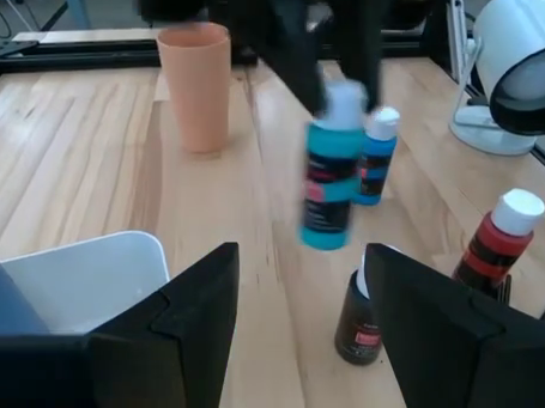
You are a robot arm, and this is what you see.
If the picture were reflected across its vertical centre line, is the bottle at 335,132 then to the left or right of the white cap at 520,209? Right
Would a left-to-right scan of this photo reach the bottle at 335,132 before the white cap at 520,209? Yes
